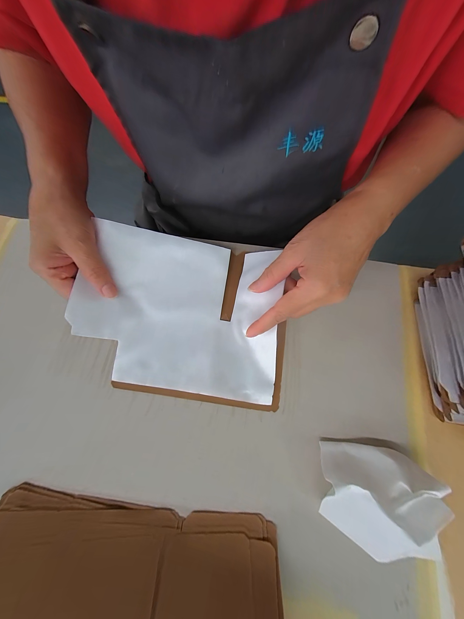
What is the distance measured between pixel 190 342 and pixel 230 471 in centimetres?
14.2

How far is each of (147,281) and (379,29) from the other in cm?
26.7

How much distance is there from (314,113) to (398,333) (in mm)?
246

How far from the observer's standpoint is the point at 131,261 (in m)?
0.249

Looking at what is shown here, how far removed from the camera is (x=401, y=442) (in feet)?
0.731

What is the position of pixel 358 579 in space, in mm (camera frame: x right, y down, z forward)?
(114, 244, 192)

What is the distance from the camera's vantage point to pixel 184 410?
0.235 metres

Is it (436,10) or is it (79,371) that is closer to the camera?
(436,10)

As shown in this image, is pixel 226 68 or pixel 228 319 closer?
pixel 226 68

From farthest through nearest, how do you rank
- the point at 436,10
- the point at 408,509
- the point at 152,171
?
the point at 152,171
the point at 408,509
the point at 436,10

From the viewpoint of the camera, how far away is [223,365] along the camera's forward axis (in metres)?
0.247

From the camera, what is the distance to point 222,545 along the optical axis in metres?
0.193

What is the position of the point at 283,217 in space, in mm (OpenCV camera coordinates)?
(66, -118, 272)

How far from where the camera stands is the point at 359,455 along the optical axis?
0.212m

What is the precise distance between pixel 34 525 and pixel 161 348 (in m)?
0.186

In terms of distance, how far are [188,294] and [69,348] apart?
0.510 ft

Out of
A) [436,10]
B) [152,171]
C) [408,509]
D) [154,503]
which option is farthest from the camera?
[152,171]

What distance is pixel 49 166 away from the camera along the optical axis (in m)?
0.213

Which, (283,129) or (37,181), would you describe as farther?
(37,181)

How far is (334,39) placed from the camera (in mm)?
133

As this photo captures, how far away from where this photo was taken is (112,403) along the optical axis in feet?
0.783

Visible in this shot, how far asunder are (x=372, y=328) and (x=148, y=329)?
274 mm

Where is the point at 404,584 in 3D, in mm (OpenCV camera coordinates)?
(154, 245, 189)
